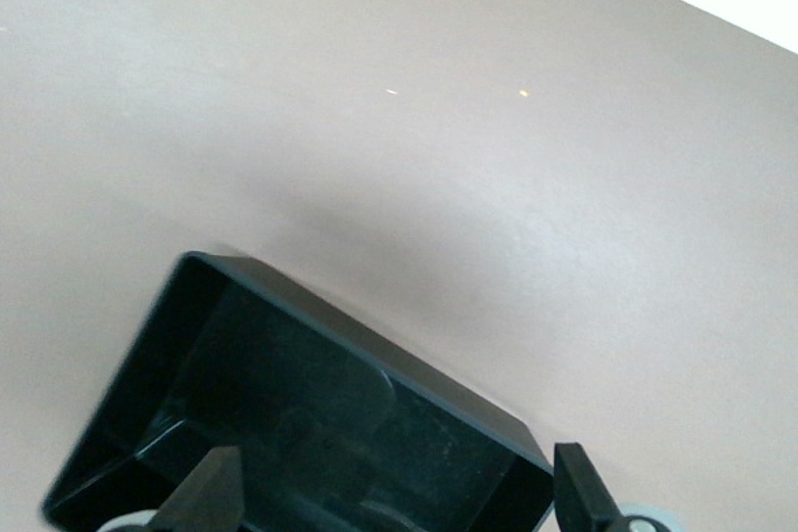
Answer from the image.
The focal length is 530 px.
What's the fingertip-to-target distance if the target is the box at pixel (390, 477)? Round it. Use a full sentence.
The separation between the fingertips and the box measures 14 inches.

